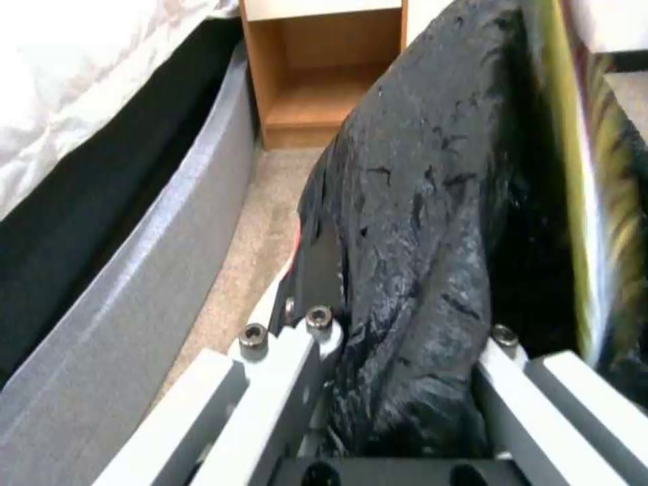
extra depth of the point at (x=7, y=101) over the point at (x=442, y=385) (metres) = 0.234
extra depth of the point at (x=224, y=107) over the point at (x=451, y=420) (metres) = 0.694
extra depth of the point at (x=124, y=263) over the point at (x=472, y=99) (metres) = 0.386
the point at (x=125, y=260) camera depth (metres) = 0.492
